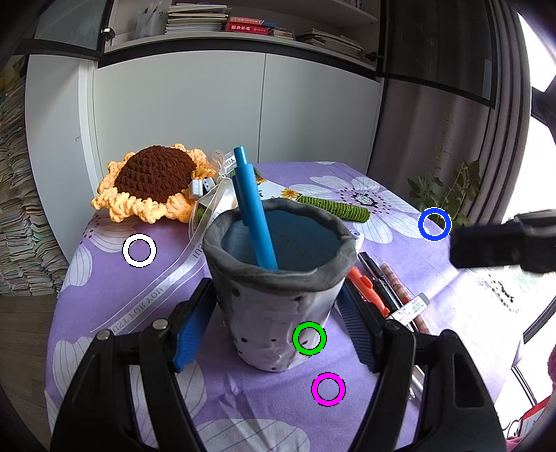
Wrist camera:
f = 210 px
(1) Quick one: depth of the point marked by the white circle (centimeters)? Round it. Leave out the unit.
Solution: 21
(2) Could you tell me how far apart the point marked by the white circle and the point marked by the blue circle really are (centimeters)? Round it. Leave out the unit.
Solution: 48
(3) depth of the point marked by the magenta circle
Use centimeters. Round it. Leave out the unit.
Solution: 12
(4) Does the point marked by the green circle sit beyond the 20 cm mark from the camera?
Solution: nope
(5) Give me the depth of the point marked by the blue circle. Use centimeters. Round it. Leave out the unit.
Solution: 33
